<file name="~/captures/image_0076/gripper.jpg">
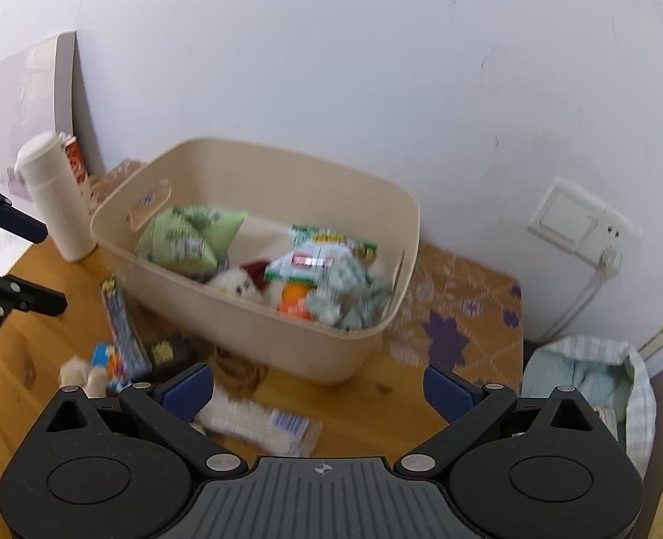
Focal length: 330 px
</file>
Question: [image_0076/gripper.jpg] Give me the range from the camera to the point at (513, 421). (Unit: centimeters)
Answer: 7 centimeters

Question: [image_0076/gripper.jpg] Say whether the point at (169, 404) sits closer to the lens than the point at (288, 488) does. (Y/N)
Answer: N

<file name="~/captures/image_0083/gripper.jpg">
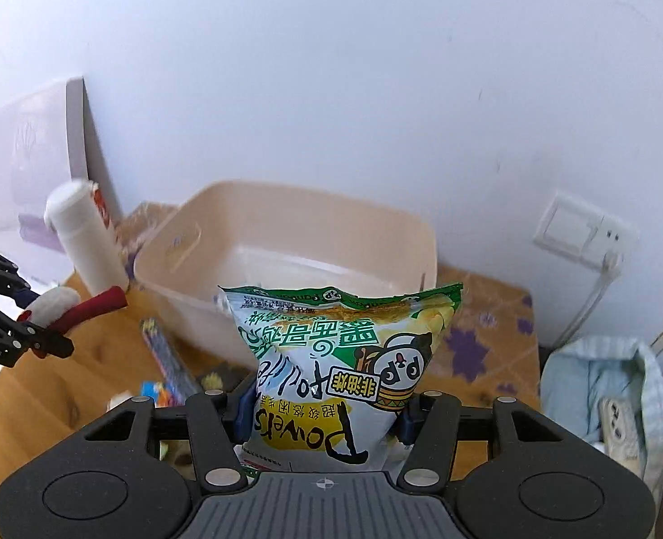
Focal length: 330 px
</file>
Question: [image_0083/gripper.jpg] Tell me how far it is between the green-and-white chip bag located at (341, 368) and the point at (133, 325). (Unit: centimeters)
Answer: 36 centimeters

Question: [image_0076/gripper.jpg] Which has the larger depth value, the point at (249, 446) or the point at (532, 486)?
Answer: the point at (249, 446)

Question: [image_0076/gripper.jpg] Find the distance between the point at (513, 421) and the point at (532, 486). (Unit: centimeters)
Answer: 3 centimeters

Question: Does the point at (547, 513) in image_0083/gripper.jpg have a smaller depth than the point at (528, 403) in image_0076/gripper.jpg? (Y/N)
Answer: Y

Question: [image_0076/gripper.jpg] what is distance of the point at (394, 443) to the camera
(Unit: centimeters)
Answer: 27 centimeters

